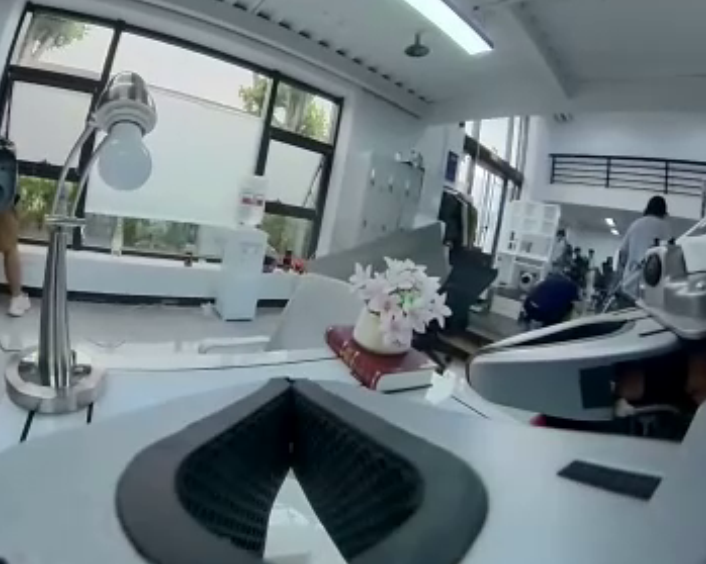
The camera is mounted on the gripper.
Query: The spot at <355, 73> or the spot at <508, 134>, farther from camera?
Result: the spot at <508, 134>
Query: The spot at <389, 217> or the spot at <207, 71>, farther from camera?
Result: the spot at <389, 217>
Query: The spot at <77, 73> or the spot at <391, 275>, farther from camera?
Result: the spot at <77, 73>
